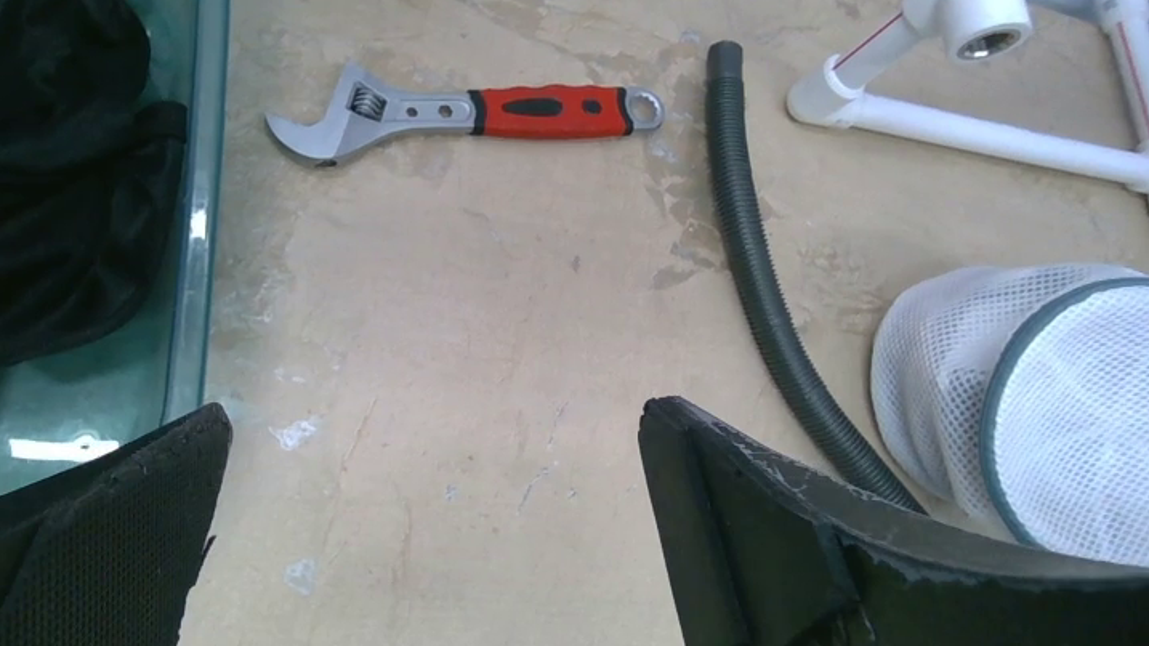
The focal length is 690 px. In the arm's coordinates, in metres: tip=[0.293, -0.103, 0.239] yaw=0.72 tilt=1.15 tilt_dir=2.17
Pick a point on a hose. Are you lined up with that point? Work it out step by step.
Hose: pixel (822, 419)
Where the gripper would land, going straight down: (350, 469)
Error right in the image ≈ 0.283 m
Error up in the image ≈ 0.033 m
Image right, in the arm's axes = (cos(yaw), sin(yaw)) = (cos(0.72), sin(0.72)) = (0.752, 0.659)
Image up, in the arm's axes = (-sin(yaw), cos(yaw)) = (-0.659, 0.752)
Move = error right × image right + error up × image up = 0.283 × (0.752, 0.659) + 0.033 × (-0.659, 0.752) = (0.191, 0.211) m
Goal = tip + move = (0.293, -0.103) + (0.191, 0.211) = (0.484, 0.108) m
Distance to move = √(0.191² + 0.211²) = 0.285 m
Lined up (within 0.02 m)? 0.285 ≥ 0.02, so no
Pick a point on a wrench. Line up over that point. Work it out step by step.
Wrench: pixel (553, 113)
Where the gripper would land, going straight down: (350, 469)
Error right in the image ≈ 0.111 m
Error up in the image ≈ 0.216 m
Image right, in the arm's axes = (cos(yaw), sin(yaw)) = (cos(0.72), sin(0.72)) = (0.752, 0.659)
Image up, in the arm's axes = (-sin(yaw), cos(yaw)) = (-0.659, 0.752)
Move = error right × image right + error up × image up = 0.111 × (0.752, 0.659) + 0.216 × (-0.659, 0.752) = (-0.059, 0.236) m
Goal = tip + move = (0.293, -0.103) + (-0.059, 0.236) = (0.234, 0.133) m
Distance to move = √((-0.059)² + 0.236²) = 0.243 m
Lined up to begin with (within 0.02 m)? 0.243 ≥ 0.02, so no
